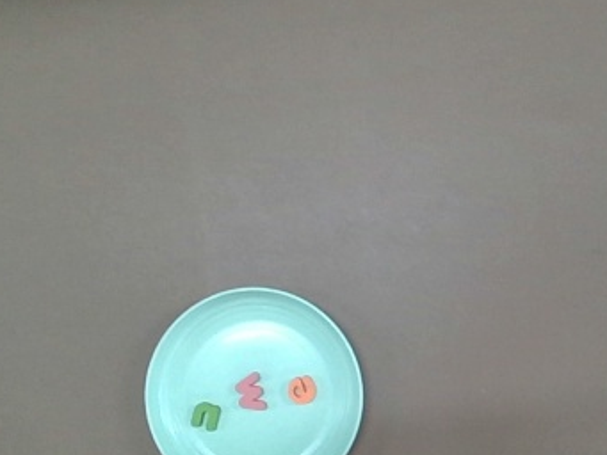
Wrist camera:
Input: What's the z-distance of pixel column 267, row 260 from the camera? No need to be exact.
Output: ~66 centimetres
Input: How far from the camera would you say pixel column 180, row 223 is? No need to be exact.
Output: ~67 centimetres
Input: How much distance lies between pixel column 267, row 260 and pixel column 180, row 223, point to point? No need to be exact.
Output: ~9 centimetres
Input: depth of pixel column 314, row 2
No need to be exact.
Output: ~68 centimetres
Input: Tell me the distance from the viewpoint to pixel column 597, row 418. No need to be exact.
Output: ~61 centimetres
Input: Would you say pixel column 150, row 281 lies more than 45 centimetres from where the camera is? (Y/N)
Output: Y
